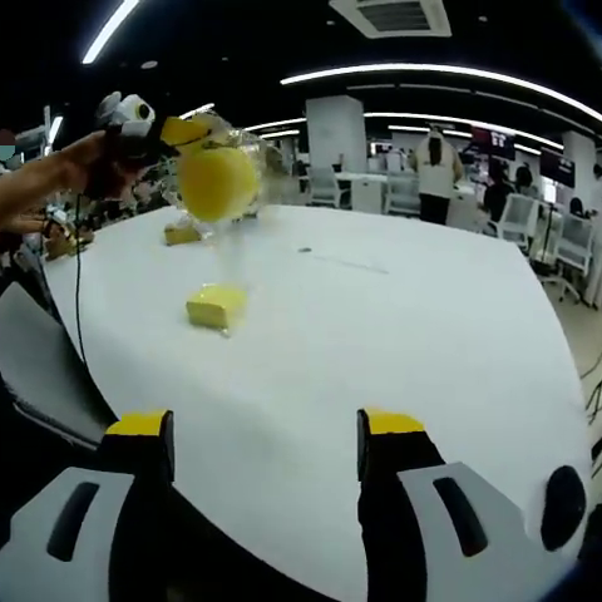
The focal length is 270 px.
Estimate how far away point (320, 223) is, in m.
0.965
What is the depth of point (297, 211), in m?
1.219
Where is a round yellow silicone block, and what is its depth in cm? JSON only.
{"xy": [218, 182], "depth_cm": 21.1}
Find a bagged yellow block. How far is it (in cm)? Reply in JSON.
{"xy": [216, 306], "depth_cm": 42.1}
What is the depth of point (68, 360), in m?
0.372
